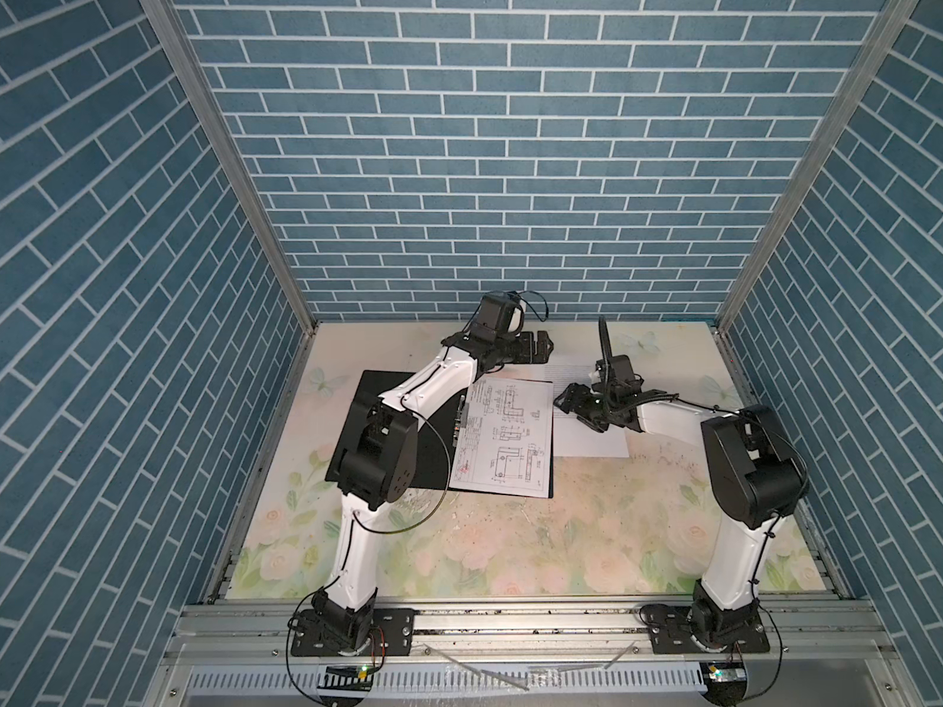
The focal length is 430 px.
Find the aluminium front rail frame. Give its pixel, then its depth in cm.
(838, 657), 76.7 cm
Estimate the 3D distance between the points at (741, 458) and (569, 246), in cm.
69.8
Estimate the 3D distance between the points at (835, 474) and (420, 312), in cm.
104.7
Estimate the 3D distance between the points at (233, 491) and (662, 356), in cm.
107.1
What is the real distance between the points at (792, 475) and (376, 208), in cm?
93.6
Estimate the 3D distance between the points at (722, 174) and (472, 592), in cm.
100.1
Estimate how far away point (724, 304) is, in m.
1.238
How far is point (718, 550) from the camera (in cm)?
61.9
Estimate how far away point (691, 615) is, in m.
0.696
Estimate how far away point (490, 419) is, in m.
1.035
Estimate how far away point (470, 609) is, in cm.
78.4
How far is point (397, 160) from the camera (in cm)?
92.1
